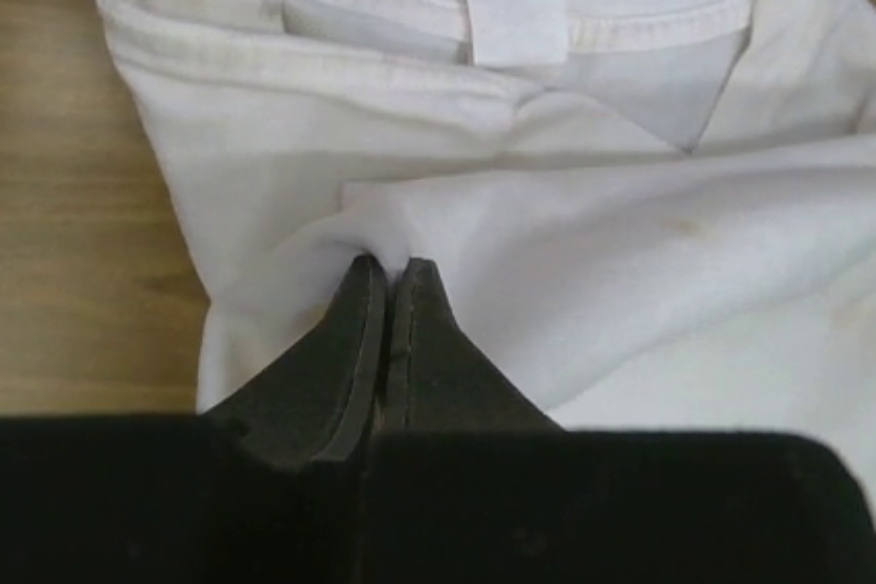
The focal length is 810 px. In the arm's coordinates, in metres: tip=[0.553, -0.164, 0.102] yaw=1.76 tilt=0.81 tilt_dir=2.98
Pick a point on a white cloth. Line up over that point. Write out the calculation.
White cloth: at (672, 168)
Where the gripper would land: (321, 217)
Offset right in the image ≈ 0.089 m
Offset up in the image ≈ 0.012 m
Image right, in the arm's axes = (cos(yaw), sin(yaw)) = (cos(1.76), sin(1.76)) = (-0.188, 0.982)
Image up, in the arm's axes = (-sin(yaw), cos(yaw)) = (-0.982, -0.188)
Move = offset right · image right + offset up · image up = 0.089 · (-0.188, 0.982) + 0.012 · (-0.982, -0.188) = (-0.029, 0.085) m
Target = tip + move = (0.553, -0.164) + (-0.029, 0.085) = (0.524, -0.079) m
Distance to move = √((-0.029)² + 0.085²) = 0.090 m
Lined up to begin with (within 0.02 m)? 0.090 ≥ 0.02, so no
